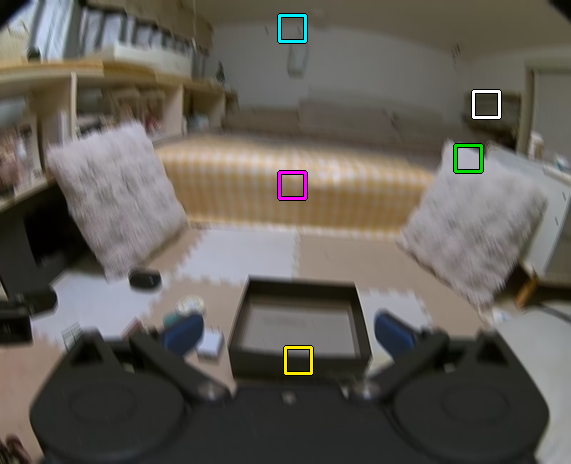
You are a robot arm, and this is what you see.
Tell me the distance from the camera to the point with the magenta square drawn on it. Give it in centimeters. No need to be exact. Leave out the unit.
74
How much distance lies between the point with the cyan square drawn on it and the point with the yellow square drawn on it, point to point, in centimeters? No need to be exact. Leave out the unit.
229
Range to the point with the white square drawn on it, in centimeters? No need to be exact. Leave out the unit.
146
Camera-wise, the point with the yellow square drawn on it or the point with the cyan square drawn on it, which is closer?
point with the yellow square drawn on it
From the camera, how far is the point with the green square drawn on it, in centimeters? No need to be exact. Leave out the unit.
59
